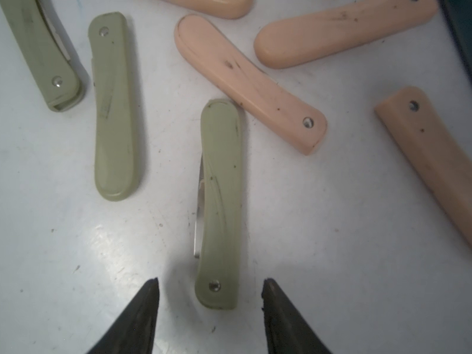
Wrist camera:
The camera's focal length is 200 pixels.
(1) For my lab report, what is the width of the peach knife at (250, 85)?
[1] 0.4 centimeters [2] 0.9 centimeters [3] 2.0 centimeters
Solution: [3] 2.0 centimeters
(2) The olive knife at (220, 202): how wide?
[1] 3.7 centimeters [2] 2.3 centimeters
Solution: [2] 2.3 centimeters
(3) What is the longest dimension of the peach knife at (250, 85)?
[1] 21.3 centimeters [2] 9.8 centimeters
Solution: [2] 9.8 centimeters
